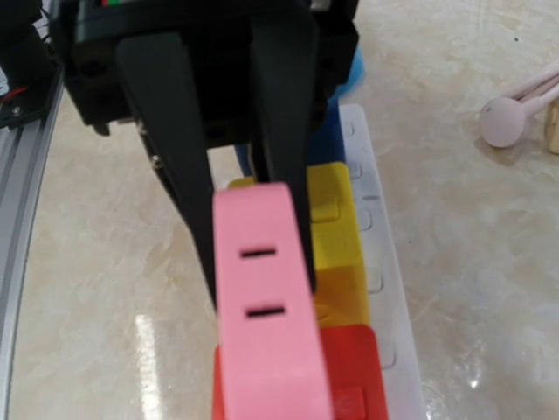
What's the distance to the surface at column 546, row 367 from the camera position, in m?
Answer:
Close to 0.210 m.
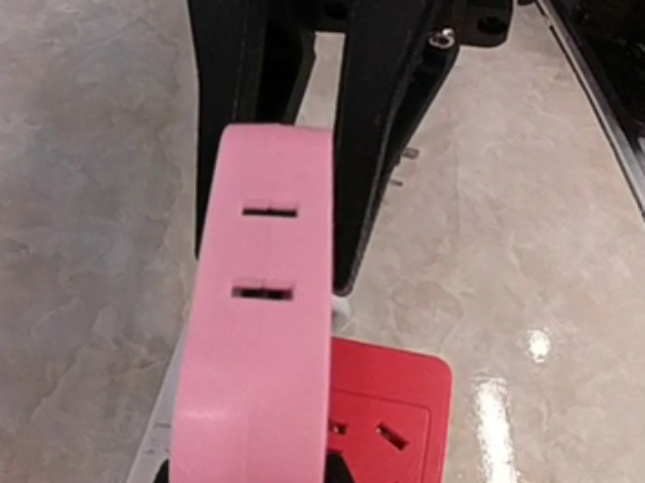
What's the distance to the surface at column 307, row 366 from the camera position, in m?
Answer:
Close to 0.070 m.
